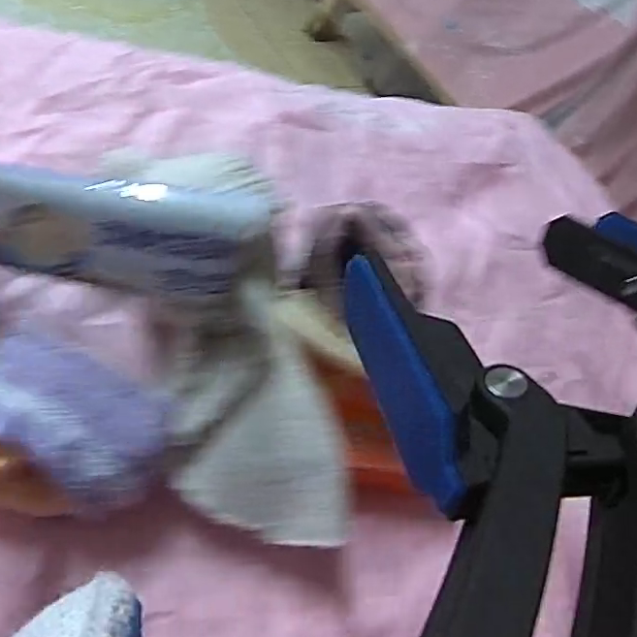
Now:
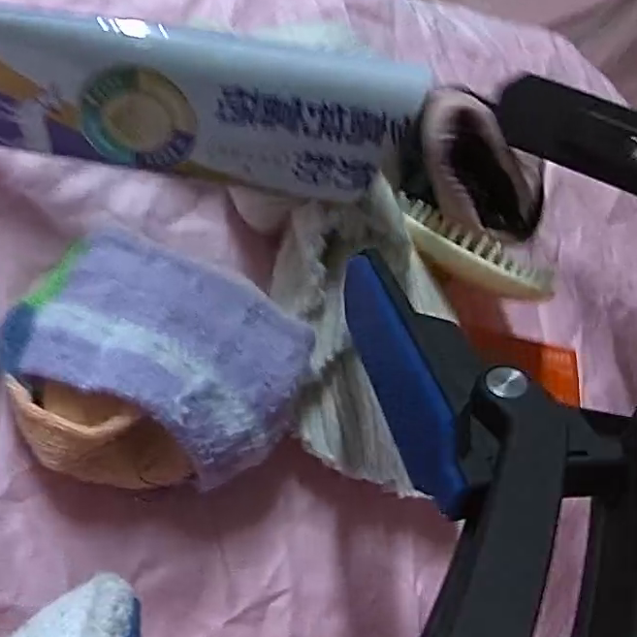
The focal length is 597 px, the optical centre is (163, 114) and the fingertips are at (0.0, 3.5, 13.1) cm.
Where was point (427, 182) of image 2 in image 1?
[304, 277]
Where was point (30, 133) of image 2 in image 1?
out of view
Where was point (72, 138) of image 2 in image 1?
[10, 253]
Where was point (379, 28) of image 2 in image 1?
[311, 134]
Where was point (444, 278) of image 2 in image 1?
[318, 360]
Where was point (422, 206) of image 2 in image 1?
[298, 297]
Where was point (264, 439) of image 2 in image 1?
[135, 483]
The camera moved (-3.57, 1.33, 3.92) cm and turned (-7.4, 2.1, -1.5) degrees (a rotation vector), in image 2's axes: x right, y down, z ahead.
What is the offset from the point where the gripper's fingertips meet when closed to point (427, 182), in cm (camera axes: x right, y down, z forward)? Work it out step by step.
Match in image 1: (304, 277)
Lens distortion: too large to triangulate
Depth ≈ 13.6 cm
Right of the camera ≈ 6.5 cm
Down from the camera ≈ 1.7 cm
From the fingertips = (right, down, depth) - fingertips = (6.5, 1.7, 13.6) - (0.0, 3.5, 13.1) = (6.5, -1.8, 0.5) cm
Between the fingers? no
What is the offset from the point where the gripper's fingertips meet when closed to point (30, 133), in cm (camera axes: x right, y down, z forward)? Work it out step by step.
Match in image 1: out of view, so can't triangulate
Depth ≈ 14.1 cm
Right of the camera = (x - centre x) * depth / focal length = (30 - 163) * 14.1 / 597 = -3.1 cm
Down from the camera = (y - centre y) * depth / focal length = (133 - 114) * 14.1 / 597 = 0.4 cm
From the fingertips = (right, down, depth) - fingertips = (-3.1, 0.4, 14.1) - (0.0, 3.5, 13.1) = (-3.1, -3.1, 1.0) cm
Between the fingers? no
